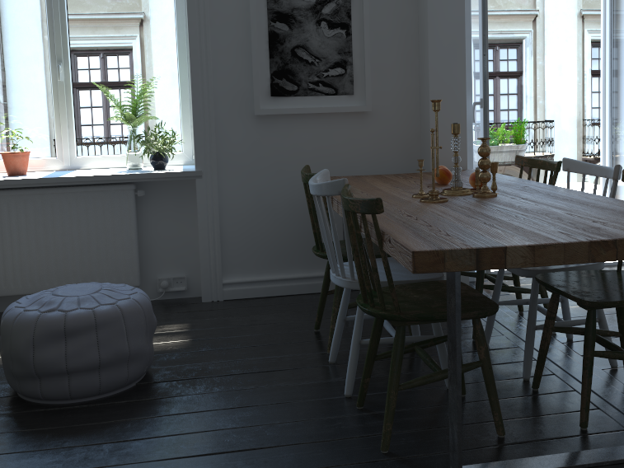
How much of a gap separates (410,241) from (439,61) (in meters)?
2.32

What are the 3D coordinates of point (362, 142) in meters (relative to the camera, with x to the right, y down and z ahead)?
(0.30, -0.54, 4.30)

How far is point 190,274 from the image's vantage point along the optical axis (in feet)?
14.4

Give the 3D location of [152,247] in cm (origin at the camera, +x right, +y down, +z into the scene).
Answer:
(-93, 8, 434)

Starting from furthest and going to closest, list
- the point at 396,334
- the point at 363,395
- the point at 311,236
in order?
1. the point at 311,236
2. the point at 363,395
3. the point at 396,334

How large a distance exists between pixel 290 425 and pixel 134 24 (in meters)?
2.90

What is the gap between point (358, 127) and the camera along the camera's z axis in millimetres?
4276

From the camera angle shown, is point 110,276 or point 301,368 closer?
point 301,368

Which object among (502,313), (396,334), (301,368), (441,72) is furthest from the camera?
(441,72)

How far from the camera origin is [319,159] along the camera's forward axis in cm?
427

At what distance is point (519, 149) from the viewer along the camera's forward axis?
6.07m

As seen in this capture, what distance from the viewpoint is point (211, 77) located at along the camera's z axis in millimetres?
4089

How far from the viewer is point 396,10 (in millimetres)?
4190

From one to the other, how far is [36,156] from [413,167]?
90.9 inches

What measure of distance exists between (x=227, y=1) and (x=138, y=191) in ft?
3.93

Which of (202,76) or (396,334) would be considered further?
(202,76)

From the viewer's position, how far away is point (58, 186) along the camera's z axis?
13.8 feet

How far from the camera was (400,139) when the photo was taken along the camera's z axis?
170 inches

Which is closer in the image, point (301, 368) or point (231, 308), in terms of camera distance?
point (301, 368)

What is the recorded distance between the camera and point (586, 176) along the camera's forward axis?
13.4m

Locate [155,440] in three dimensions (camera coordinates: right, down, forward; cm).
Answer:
(-53, 69, 255)

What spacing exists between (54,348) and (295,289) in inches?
69.4

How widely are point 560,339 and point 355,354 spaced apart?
1128 millimetres
